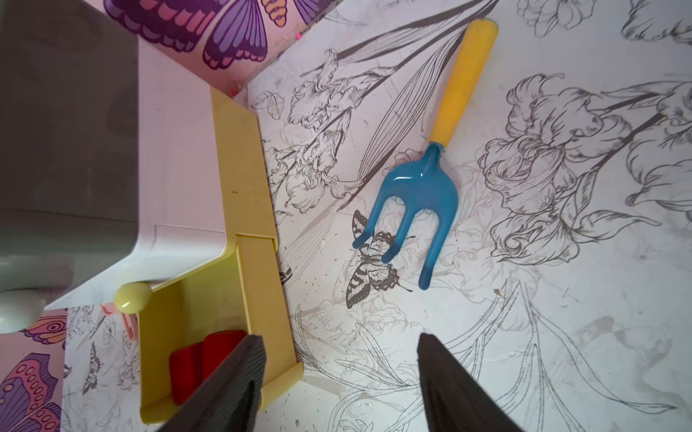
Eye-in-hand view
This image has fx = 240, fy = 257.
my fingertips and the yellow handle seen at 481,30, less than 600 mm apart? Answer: yes
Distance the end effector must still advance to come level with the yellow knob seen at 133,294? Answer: About 10.8 cm.
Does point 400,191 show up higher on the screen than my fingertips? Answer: Yes.
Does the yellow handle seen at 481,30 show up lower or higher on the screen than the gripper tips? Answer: The yellow handle seen at 481,30 is higher in the image.
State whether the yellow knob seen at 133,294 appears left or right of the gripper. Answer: Going by the photo, left.
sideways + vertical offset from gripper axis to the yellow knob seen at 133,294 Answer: You'd move 19.6 cm to the left and 8.0 cm down.
